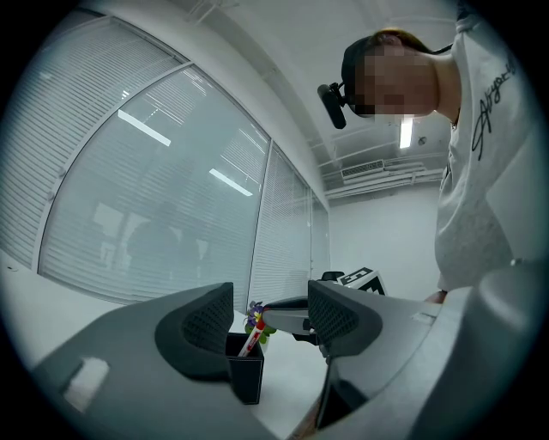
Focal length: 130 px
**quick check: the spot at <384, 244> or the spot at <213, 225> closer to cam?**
the spot at <213, 225>

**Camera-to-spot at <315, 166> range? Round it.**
2.6 m

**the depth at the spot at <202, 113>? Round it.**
0.7 m

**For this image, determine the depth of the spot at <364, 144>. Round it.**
2.1 m

